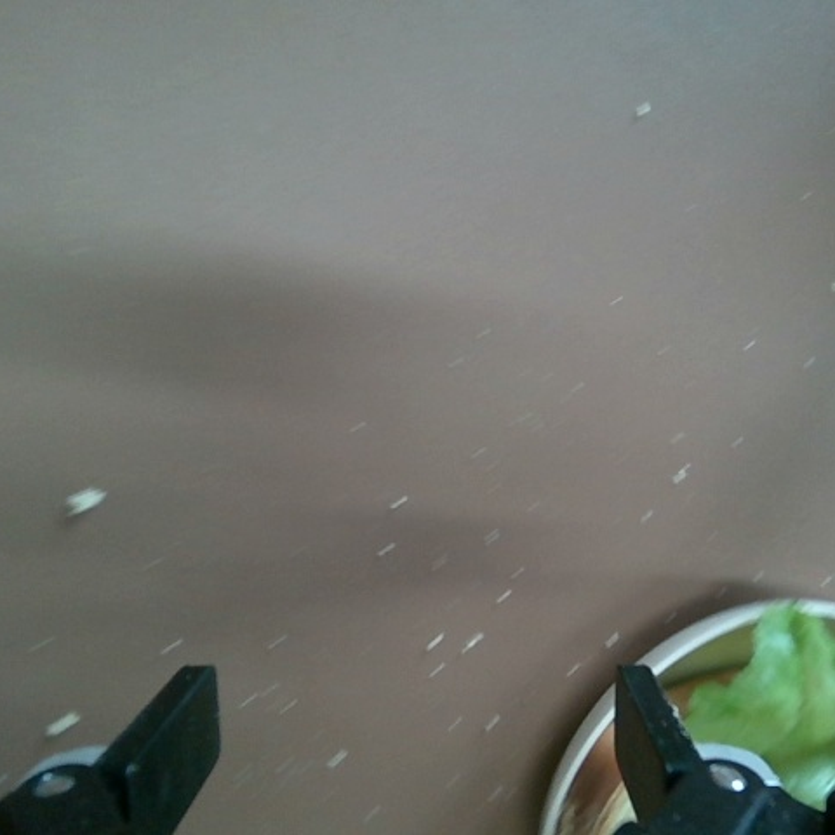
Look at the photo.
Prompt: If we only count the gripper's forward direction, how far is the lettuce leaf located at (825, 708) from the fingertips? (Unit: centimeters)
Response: 10.9 centimeters

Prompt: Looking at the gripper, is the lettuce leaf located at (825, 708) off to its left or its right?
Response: right

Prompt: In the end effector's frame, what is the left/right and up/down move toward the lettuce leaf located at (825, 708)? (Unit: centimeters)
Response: right 16.2 centimeters, down 6.6 centimeters

